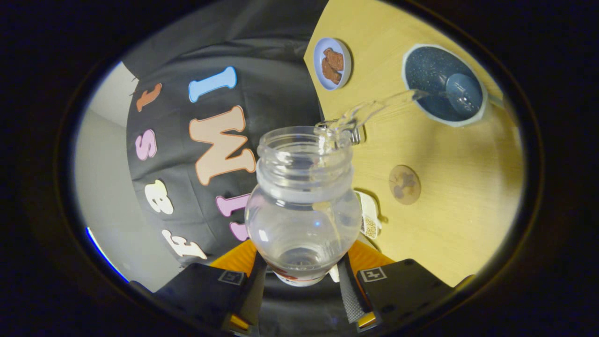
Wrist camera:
Query: How far is the round brown coaster located at (405,185) from where the picture was taken? No need to be exact.
Result: Approx. 259 mm.
Query: How far is point (406,143) from where the picture was taken? No need to be exact.
Result: Approx. 234 mm.
Query: How far is the black cloth wall located at (262,84) from where the picture was taken? No need to be exact.
Result: Approx. 589 mm.
